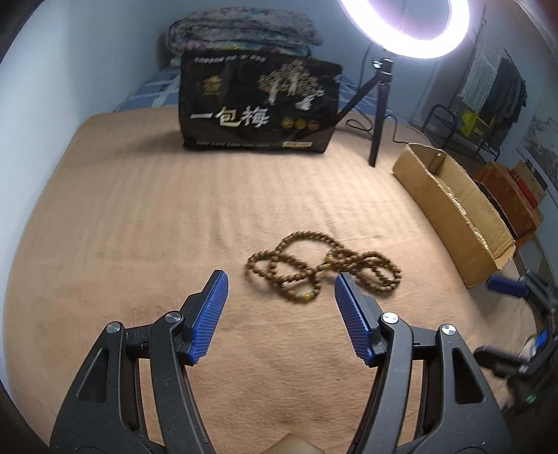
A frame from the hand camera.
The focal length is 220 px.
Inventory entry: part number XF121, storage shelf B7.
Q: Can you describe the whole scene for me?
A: A black gripper with two blue fingertips is reaching over a tan tabletop where a string of brown beads lies. A black bag with white characters and a lit ring light on a stand are at the back, with a cardboard box on the right. Behind the table there is a folded patterned cloth, and dark clothes hang in the background on the right.
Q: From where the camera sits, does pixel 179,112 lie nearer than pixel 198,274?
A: no
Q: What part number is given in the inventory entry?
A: XF121
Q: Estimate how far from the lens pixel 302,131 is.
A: It's about 31.0cm away.
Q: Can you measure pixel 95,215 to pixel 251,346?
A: It comes to 23.5cm.
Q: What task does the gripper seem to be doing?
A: Picking up a beaded string
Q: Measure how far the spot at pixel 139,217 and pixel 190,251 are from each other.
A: That's roughly 8.1cm.
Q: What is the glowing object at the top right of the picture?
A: A ring light
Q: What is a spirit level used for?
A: It is used to check whether a surface is perfectly horizontal or vertical.
